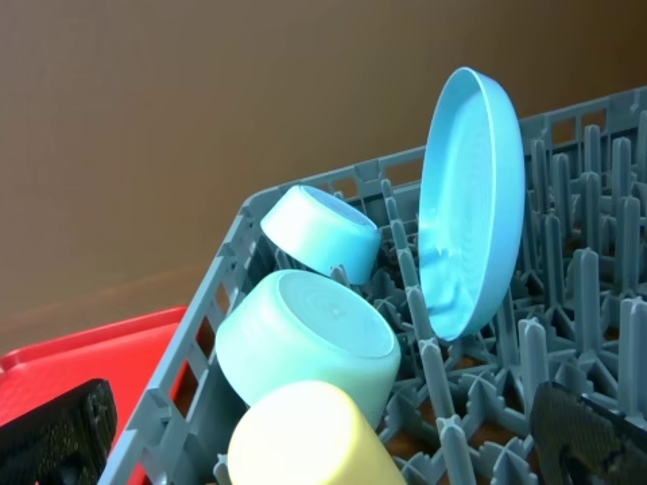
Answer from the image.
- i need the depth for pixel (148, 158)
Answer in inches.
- That's 23.2 in.
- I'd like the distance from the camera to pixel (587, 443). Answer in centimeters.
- Estimated at 7.6 cm.
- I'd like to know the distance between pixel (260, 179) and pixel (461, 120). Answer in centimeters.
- roughly 32.4 cm
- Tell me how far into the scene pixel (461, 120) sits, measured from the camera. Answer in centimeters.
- It's 34.4 cm away.
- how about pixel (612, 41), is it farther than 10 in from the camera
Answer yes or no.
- yes
